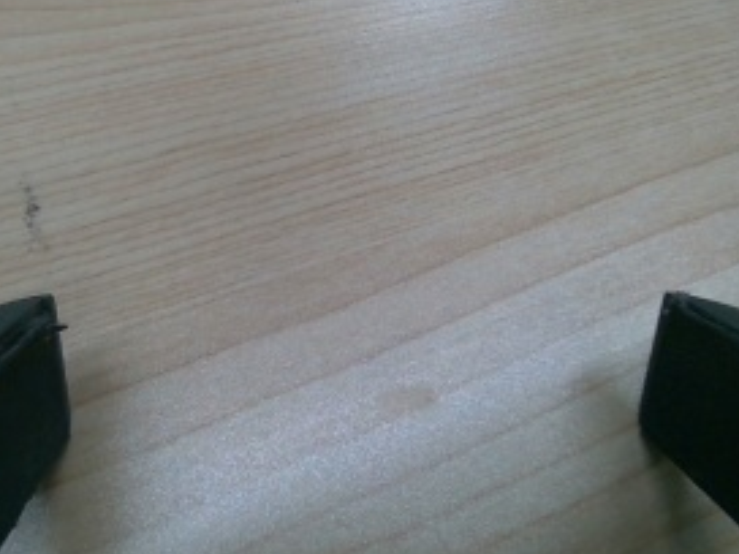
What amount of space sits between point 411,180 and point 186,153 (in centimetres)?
4.6

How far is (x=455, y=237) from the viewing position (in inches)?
4.50

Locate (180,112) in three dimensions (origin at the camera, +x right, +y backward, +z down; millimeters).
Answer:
(-40, -122, -35)

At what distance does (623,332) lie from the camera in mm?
109

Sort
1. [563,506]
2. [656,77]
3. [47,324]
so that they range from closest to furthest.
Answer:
[47,324], [563,506], [656,77]

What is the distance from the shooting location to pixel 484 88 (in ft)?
0.434

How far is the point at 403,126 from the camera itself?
0.125 meters

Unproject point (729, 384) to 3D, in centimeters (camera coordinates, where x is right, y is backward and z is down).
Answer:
(4.2, -7.5, 1.3)

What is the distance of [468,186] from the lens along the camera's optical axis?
0.394 feet

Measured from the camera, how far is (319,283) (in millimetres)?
107

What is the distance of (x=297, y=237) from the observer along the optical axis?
11.1cm

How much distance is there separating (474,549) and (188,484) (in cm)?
4.4

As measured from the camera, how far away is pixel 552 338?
10.7cm

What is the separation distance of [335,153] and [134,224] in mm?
42

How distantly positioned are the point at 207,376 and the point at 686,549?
0.078 meters

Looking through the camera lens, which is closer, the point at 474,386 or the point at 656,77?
the point at 474,386

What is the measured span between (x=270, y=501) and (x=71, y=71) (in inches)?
3.98

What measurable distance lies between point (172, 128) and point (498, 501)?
9.3 centimetres

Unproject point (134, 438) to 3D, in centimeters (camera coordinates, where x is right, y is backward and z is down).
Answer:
(-3.8, -9.1, 2.6)

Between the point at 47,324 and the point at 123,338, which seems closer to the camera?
the point at 47,324

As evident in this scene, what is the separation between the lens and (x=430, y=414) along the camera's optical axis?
9.9 cm

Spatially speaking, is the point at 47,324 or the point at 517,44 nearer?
the point at 47,324

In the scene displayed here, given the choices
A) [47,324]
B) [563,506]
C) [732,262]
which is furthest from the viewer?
[732,262]
